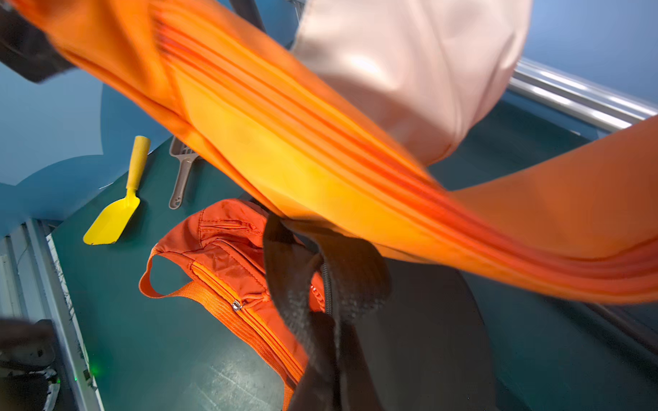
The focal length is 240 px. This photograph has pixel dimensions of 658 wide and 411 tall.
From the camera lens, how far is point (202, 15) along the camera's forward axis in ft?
0.231

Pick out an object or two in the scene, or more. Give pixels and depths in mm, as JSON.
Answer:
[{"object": "grey scoop", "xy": [183, 174], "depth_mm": 459}, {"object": "yellow scoop", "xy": [113, 219], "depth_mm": 433}]

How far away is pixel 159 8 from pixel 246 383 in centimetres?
35.9

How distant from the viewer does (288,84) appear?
77 mm

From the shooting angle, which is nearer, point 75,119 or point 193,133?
point 193,133

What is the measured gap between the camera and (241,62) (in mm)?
74

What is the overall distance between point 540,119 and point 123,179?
790mm

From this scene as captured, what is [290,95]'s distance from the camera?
3.06 inches

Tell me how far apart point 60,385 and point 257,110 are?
49.6 cm

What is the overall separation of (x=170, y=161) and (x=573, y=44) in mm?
691

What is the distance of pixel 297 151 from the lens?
0.084 metres

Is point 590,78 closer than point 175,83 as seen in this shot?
No

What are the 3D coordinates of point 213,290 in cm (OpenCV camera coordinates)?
(-13.9, 9.4, 29.1)

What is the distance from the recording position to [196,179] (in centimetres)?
45.9

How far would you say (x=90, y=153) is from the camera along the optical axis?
1.585 ft

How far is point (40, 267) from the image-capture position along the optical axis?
1.400ft

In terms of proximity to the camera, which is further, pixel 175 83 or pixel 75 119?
pixel 75 119

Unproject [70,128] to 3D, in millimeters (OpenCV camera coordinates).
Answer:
(-483, -134, 441)
